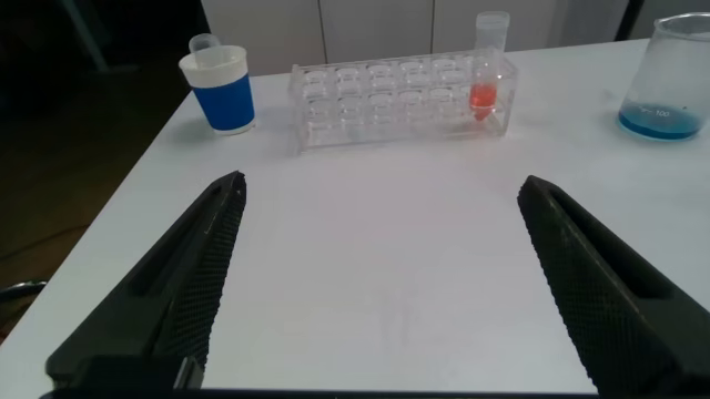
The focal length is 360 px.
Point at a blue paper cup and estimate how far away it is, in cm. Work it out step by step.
Location: (217, 81)
Edges: (210, 48), (223, 134)
Span in the image = √((223 - 210)² + (134 - 48)²) = 87 px
Actual span ≈ 10.6 cm
Distance from the camera = focal length × actual span / span in the image = 360 × 10.6 / 87 = 43.9 cm
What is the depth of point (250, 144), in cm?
44.0
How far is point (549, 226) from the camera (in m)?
0.102
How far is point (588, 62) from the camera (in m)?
0.526
